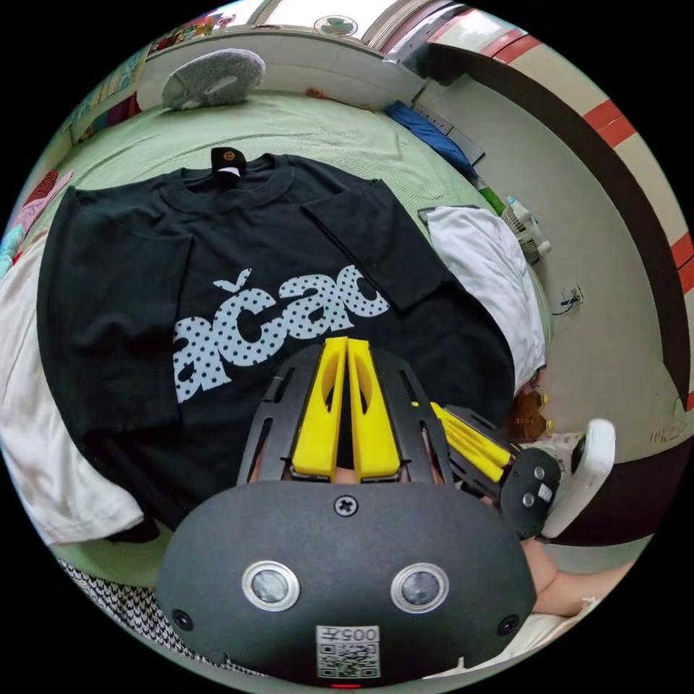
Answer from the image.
Q: Could you estimate how far point (x=198, y=409) is from the camera in m?
A: 0.190 m
Q: Depth of point (x=400, y=300) from the viewer in m?
A: 0.330 m
Q: Find the distance between point (x=472, y=303) and the camera. In m, please.
A: 0.355 m
Q: Report the depth value at point (x=413, y=319). In m, please.
A: 0.336 m
Q: Camera-wise, point (x=439, y=367) or point (x=520, y=278), which is closer?
A: point (x=439, y=367)
Q: camera to point (x=330, y=311) distance pls
In m, please.
A: 0.284 m
Q: Compute the norm of the vector from point (x=439, y=367) to point (x=400, y=300). In m, please.
A: 0.135 m
Q: If I drew a straight line from point (x=472, y=303) to point (x=198, y=409), how long would it be in m?
A: 0.478 m
